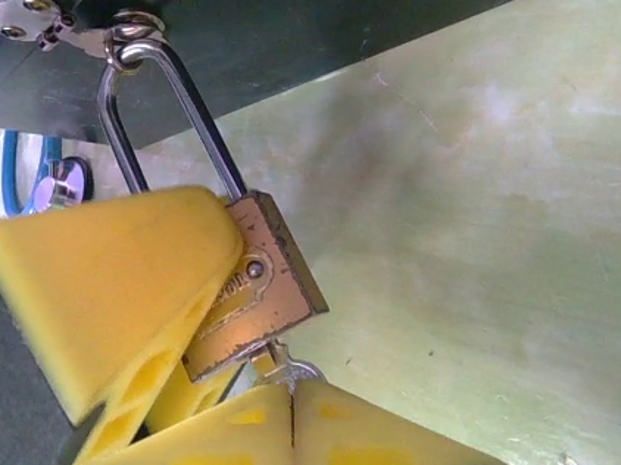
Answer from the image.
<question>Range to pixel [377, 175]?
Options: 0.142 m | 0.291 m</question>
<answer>0.142 m</answer>
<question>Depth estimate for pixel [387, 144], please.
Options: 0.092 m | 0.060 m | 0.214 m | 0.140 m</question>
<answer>0.140 m</answer>
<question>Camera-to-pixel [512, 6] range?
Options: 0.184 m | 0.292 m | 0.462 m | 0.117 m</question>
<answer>0.117 m</answer>
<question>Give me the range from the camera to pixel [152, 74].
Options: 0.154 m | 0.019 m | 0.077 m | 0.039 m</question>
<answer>0.154 m</answer>
